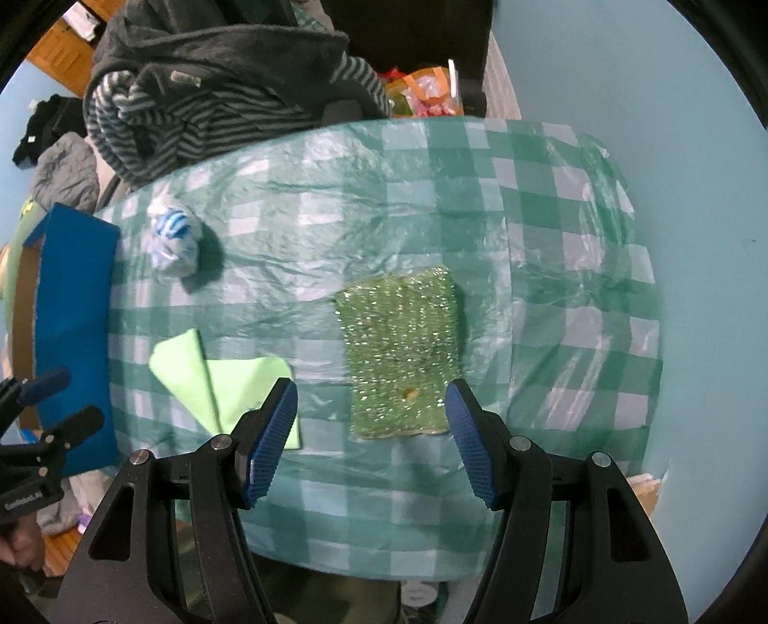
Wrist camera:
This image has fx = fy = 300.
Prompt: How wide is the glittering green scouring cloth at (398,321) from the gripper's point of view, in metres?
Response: about 0.072 metres

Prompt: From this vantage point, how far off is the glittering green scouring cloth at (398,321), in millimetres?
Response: about 189 millimetres

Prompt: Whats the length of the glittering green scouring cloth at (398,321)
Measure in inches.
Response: about 4.2 inches

